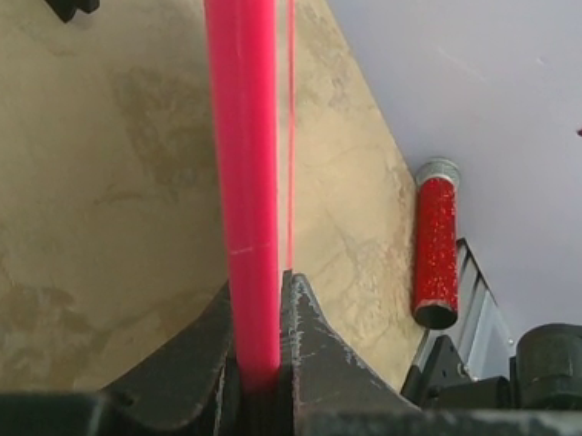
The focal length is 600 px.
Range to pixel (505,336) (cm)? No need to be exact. 74
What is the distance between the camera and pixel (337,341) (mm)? 98
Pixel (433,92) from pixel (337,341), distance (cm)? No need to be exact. 62
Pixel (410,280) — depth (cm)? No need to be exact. 57
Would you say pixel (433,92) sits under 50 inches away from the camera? Yes
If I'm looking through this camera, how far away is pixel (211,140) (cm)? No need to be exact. 38
